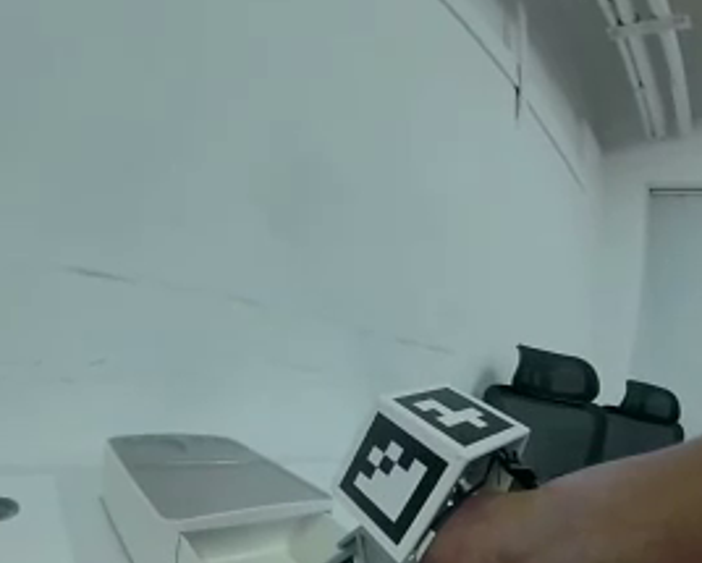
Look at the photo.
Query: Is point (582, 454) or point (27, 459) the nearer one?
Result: Point (27, 459)
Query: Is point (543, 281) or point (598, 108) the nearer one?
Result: Point (543, 281)
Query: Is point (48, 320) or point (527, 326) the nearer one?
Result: Point (48, 320)
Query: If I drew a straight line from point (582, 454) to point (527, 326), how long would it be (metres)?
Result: 0.56 m
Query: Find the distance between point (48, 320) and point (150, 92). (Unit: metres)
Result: 0.40 m
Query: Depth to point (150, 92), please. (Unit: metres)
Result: 0.61 m
